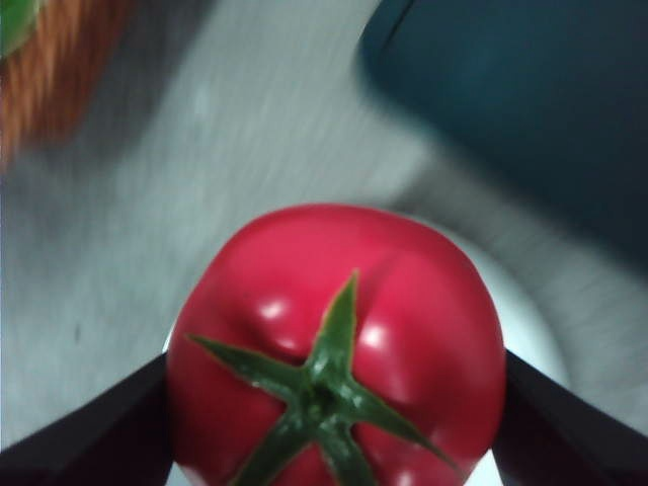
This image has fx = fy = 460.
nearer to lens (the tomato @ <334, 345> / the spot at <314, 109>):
The tomato @ <334, 345>.
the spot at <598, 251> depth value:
8.0 inches.
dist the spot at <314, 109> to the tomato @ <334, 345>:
6.8 inches.
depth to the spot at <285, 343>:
3.1 inches.
